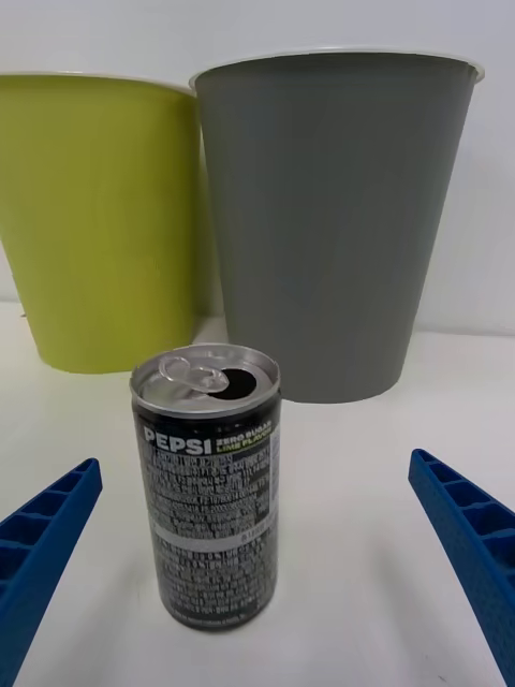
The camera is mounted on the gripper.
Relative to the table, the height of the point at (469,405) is 0.0 centimeters.
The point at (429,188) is 15.8 centimeters above the table.
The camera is 17.0 centimeters above the table.
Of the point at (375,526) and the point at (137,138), the point at (375,526) is lower.
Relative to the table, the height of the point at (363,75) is 21.7 centimeters.
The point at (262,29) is 29.0 centimeters above the table.
